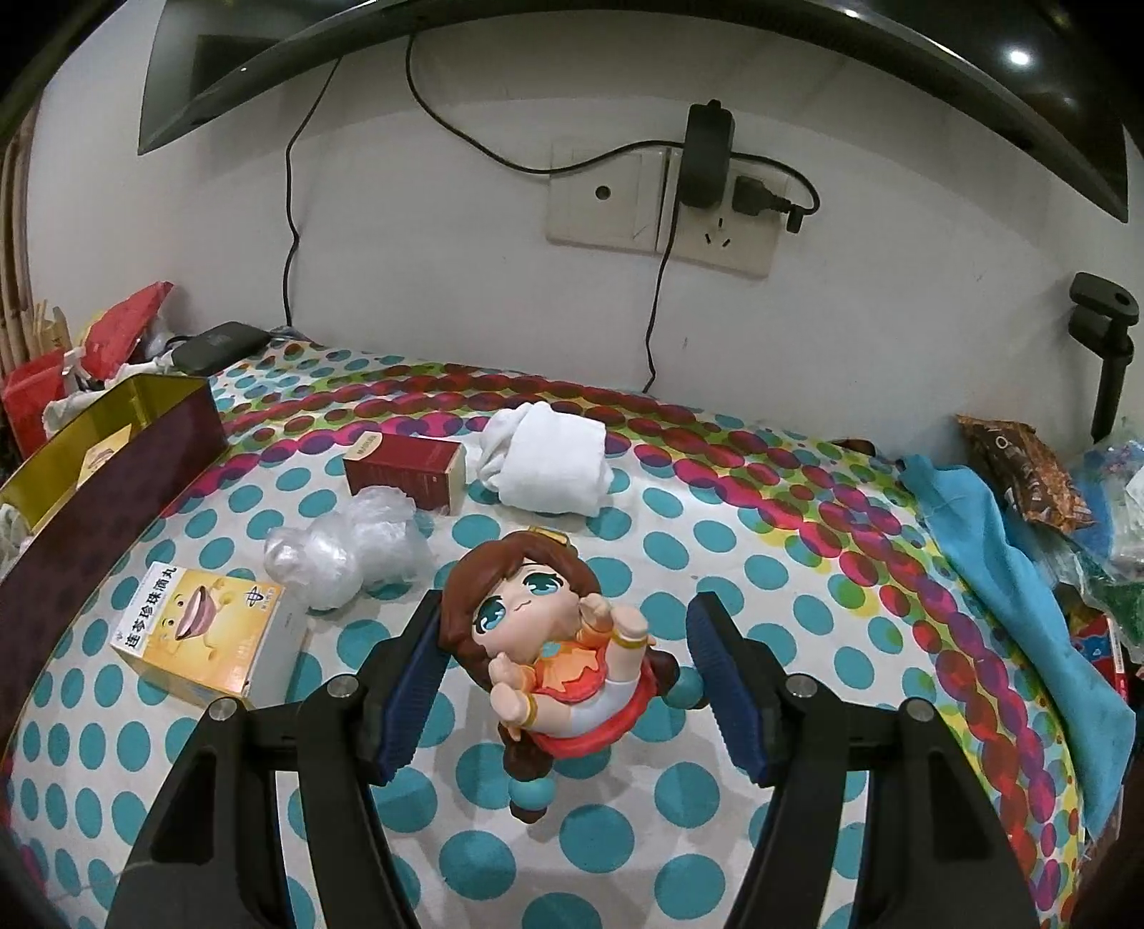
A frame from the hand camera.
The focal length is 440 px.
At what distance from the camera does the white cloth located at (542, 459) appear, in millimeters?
Estimated at 209 millimeters.

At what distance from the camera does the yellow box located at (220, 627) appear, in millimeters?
Estimated at 119 millimeters.

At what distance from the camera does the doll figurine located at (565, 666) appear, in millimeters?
Estimated at 82 millimeters.

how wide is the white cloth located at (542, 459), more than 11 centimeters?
No.

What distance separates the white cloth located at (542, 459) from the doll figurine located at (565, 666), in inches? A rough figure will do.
I'd say 5 inches.

